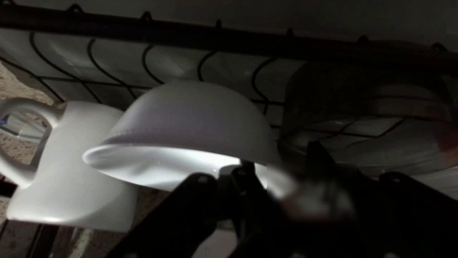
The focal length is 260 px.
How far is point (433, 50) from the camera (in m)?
0.125
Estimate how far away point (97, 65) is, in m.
0.183
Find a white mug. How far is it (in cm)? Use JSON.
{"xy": [67, 195], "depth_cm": 19.7}
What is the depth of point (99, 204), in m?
0.204
